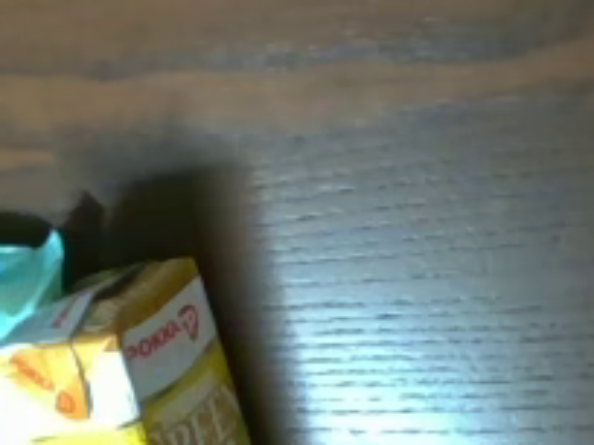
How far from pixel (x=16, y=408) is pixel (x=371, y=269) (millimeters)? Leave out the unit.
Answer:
93
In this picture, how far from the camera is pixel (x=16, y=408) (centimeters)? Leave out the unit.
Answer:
21.7
